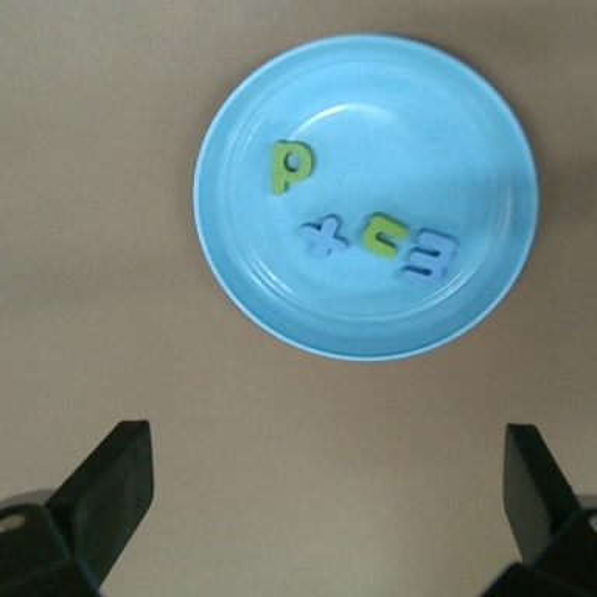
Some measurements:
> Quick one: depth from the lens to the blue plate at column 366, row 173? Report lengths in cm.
Approximately 36.3 cm.
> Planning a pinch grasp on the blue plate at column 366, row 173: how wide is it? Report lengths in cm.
19.7 cm or so.
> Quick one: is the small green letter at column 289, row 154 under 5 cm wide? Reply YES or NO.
YES
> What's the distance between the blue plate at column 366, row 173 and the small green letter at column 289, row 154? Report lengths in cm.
The distance is about 4.7 cm.
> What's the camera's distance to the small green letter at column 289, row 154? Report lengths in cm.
I'd say 36.0 cm.
